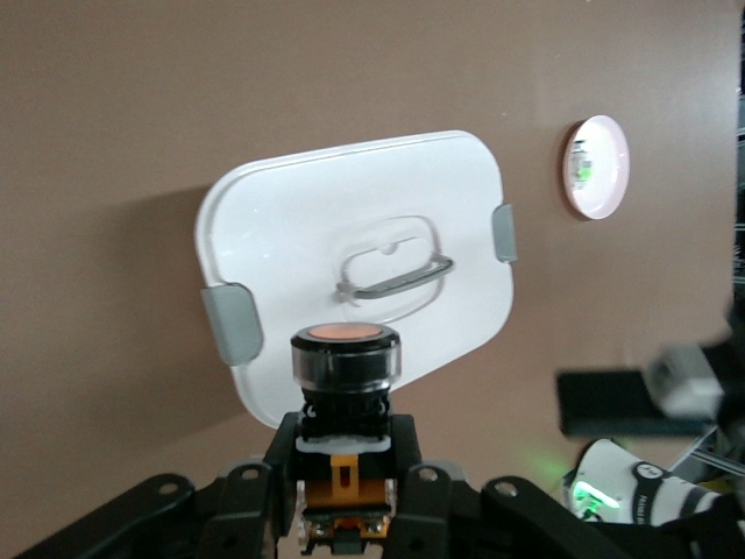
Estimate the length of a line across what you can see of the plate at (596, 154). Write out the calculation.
Physical size ≈ 18.3 cm
Edge pixels: (596, 115), (596, 218)
Apparent size = 218 - 115 = 103 px
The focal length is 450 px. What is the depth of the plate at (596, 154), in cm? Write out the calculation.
Distance from the camera = focal length × physical size / apparent size = 450 × 18.3 / 103 = 80.0 cm
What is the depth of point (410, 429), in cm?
15.0
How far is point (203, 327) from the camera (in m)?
0.49
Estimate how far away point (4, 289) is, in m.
0.40
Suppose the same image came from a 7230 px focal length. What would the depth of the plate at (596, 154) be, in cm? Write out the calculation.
Distance from the camera = focal length × physical size / apparent size = 7230 × 18.3 / 103 = 1284.6 cm
